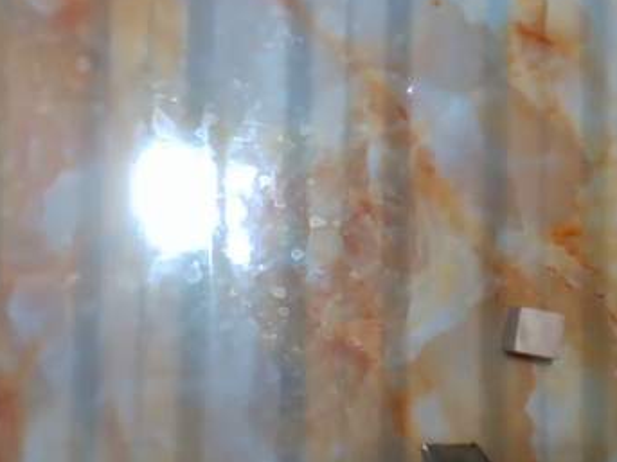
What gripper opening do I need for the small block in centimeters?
2.4 centimetres
